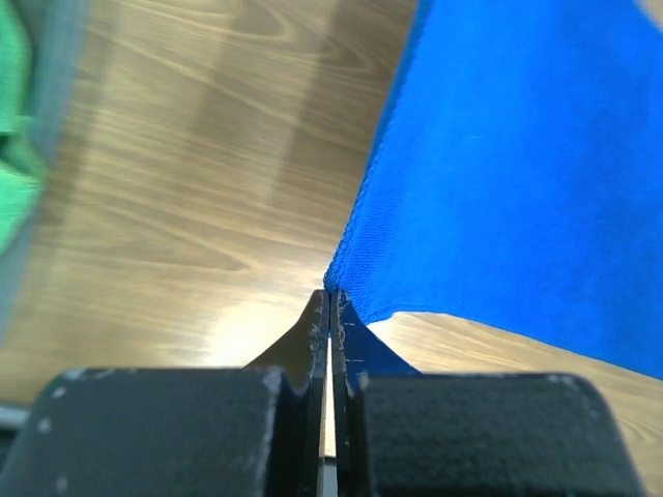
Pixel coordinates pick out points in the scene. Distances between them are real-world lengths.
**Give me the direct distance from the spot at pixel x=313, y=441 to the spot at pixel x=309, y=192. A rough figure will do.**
about 25 cm

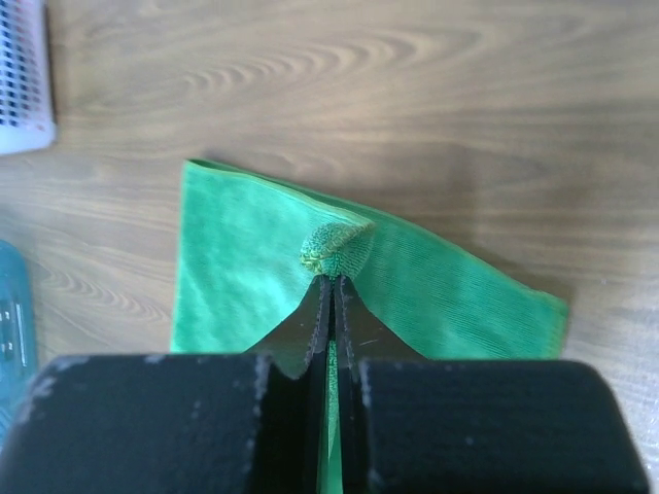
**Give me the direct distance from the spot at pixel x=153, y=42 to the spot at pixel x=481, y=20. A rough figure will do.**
about 30 cm

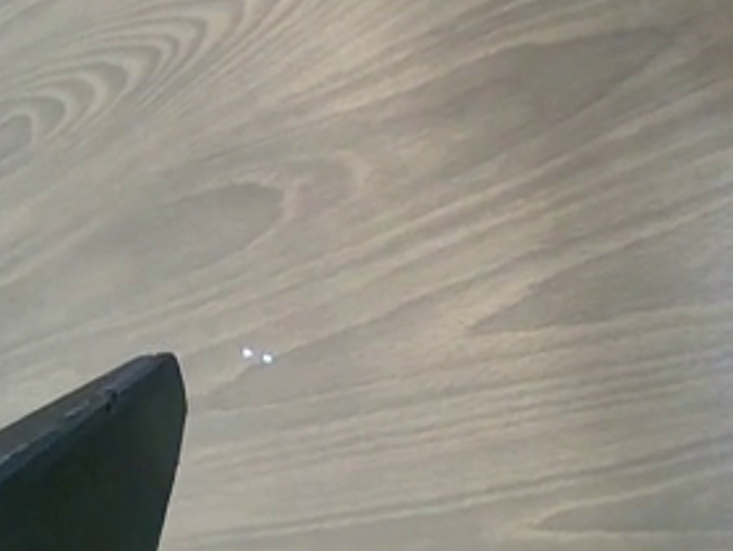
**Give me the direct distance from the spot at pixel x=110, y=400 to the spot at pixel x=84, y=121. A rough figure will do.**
about 33 cm

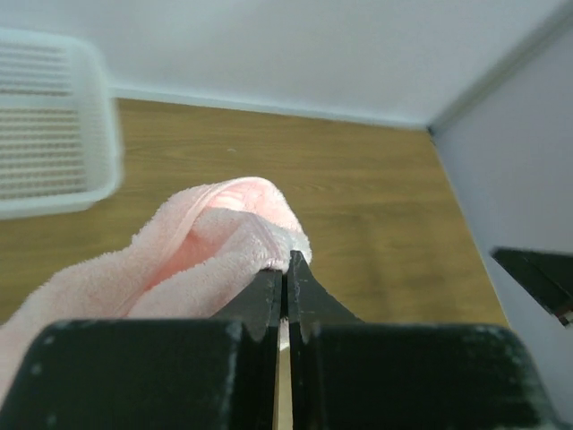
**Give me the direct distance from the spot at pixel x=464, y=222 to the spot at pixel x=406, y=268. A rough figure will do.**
about 24 cm

